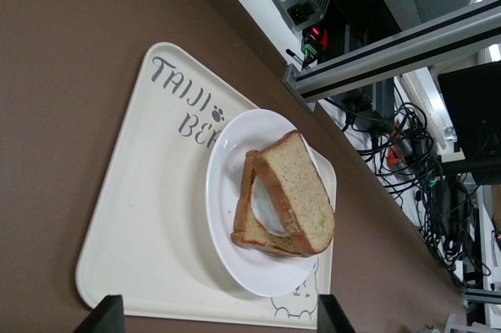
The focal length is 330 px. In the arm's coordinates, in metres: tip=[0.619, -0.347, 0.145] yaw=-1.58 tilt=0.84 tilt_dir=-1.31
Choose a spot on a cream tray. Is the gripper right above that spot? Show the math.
Cream tray: pixel (146, 216)
Going straight down, the gripper lands at: (96, 271)
Error right in the picture ≈ 0.047 m
Error up in the picture ≈ 0.043 m
Picture right, in the arm's axes = (cos(yaw), sin(yaw)) = (cos(-1.58), sin(-1.58)) = (-0.009, -1.000)
Picture up, in the arm's axes = (-sin(yaw), cos(yaw)) = (1.000, -0.009)
Move = error right × picture right + error up × picture up = 0.047 × (-0.009, -1.000) + 0.043 × (1.000, -0.009) = (0.043, -0.047) m
Goal = tip + move = (0.619, -0.347) + (0.043, -0.047) = (0.662, -0.394) m
Length of the move = √(0.043² + (-0.047)²) = 0.064 m
Lined up (within 0.02 m)? 0.064 ≥ 0.02, so no
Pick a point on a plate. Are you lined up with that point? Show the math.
Plate: pixel (222, 216)
Going straight down, the gripper lands at: (96, 271)
Error right in the picture ≈ 0.146 m
Error up in the picture ≈ 0.041 m
Picture right, in the arm's axes = (cos(yaw), sin(yaw)) = (cos(-1.58), sin(-1.58)) = (-0.009, -1.000)
Picture up, in the arm's axes = (-sin(yaw), cos(yaw)) = (1.000, -0.009)
Move = error right × picture right + error up × picture up = 0.146 × (-0.009, -1.000) + 0.041 × (1.000, -0.009) = (0.040, -0.146) m
Goal = tip + move = (0.619, -0.347) + (0.040, -0.146) = (0.659, -0.493) m
Length of the move = √(0.040² + (-0.146)²) = 0.151 m
Lined up (within 0.02 m)? 0.151 ≥ 0.02, so no
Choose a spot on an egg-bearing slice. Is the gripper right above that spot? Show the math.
Egg-bearing slice: pixel (261, 213)
Going straight down, the gripper lands at: (96, 271)
Error right in the picture ≈ 0.185 m
Error up in the picture ≈ 0.045 m
Picture right, in the arm's axes = (cos(yaw), sin(yaw)) = (cos(-1.58), sin(-1.58)) = (-0.009, -1.000)
Picture up, in the arm's axes = (-sin(yaw), cos(yaw)) = (1.000, -0.009)
Move = error right × picture right + error up × picture up = 0.185 × (-0.009, -1.000) + 0.045 × (1.000, -0.009) = (0.043, -0.185) m
Goal = tip + move = (0.619, -0.347) + (0.043, -0.185) = (0.662, -0.532) m
Length of the move = √(0.043² + (-0.185)²) = 0.190 m
Lined up (within 0.02 m)? 0.190 ≥ 0.02, so no
